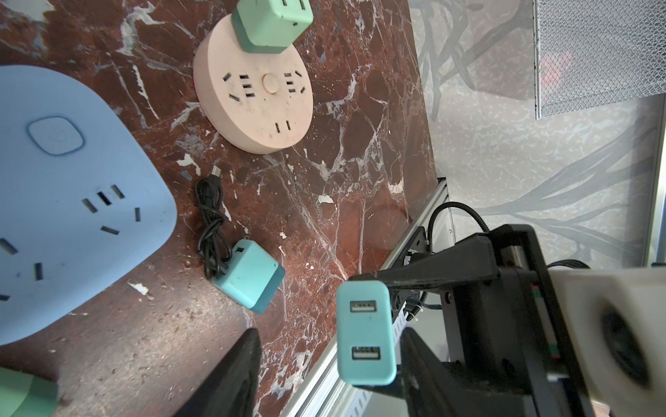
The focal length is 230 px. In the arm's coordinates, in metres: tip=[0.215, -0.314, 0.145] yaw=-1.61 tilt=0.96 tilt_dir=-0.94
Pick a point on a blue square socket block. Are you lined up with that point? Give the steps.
Blue square socket block: pixel (72, 181)
Where the gripper would land if lowered vertically: (199, 285)
Error right in the picture ~ -0.071 m
Error up in the picture ~ 0.064 m
Picture right, in the arm's axes = (cos(yaw), sin(yaw)) = (cos(-1.61), sin(-1.61)) = (-0.039, -0.999)
Picture up, in the arm's axes = (-sin(yaw), cos(yaw)) = (0.999, -0.039)
Move = error right * picture right + error up * picture up = -0.071 * (-0.039, -0.999) + 0.064 * (0.999, -0.039) = (0.067, 0.068) m
New position = tip + move = (0.215, -0.314) + (0.067, 0.068) = (0.282, -0.246) m
Distance to move = sqrt(0.067**2 + 0.068**2) = 0.095 m
Lined up (within 0.02 m)? 0.095 >= 0.02, so no
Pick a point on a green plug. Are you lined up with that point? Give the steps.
Green plug: pixel (270, 25)
Where the gripper would land if lowered vertically: (199, 285)
Error right in the picture ~ 0.013 m
Error up in the picture ~ 0.170 m
Picture right, in the arm's axes = (cos(yaw), sin(yaw)) = (cos(-1.61), sin(-1.61)) = (-0.039, -0.999)
Picture up, in the arm's axes = (-sin(yaw), cos(yaw)) = (0.999, -0.039)
Move = error right * picture right + error up * picture up = 0.013 * (-0.039, -0.999) + 0.170 * (0.999, -0.039) = (0.169, -0.020) m
New position = tip + move = (0.215, -0.314) + (0.169, -0.020) = (0.384, -0.334) m
Distance to move = sqrt(0.169**2 + (-0.020)**2) = 0.170 m
Lined up (within 0.02 m)? 0.170 >= 0.02, so no
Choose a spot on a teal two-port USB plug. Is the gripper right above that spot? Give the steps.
Teal two-port USB plug: pixel (363, 332)
Where the gripper would land if lowered vertically: (199, 285)
Error right in the picture ~ 0.019 m
Error up in the picture ~ -0.001 m
Picture right, in the arm's axes = (cos(yaw), sin(yaw)) = (cos(-1.61), sin(-1.61)) = (-0.039, -0.999)
Picture up, in the arm's axes = (-sin(yaw), cos(yaw)) = (0.999, -0.039)
Move = error right * picture right + error up * picture up = 0.019 * (-0.039, -0.999) + (-0.001) * (0.999, -0.039) = (-0.002, -0.019) m
New position = tip + move = (0.215, -0.314) + (-0.002, -0.019) = (0.213, -0.333) m
Distance to move = sqrt((-0.002)**2 + (-0.019)**2) = 0.019 m
Lined up (within 0.02 m)? 0.019 < 0.02, so yes
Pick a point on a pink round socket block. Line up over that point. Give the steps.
Pink round socket block: pixel (252, 94)
Where the gripper would land if lowered vertically: (199, 285)
Error right in the picture ~ 0.022 m
Error up in the picture ~ 0.142 m
Picture right, in the arm's axes = (cos(yaw), sin(yaw)) = (cos(-1.61), sin(-1.61)) = (-0.039, -0.999)
Picture up, in the arm's axes = (-sin(yaw), cos(yaw)) = (0.999, -0.039)
Move = error right * picture right + error up * picture up = 0.022 * (-0.039, -0.999) + 0.142 * (0.999, -0.039) = (0.141, -0.028) m
New position = tip + move = (0.215, -0.314) + (0.141, -0.028) = (0.356, -0.342) m
Distance to move = sqrt(0.141**2 + (-0.028)**2) = 0.144 m
Lined up already (within 0.02 m)? 0.144 >= 0.02, so no
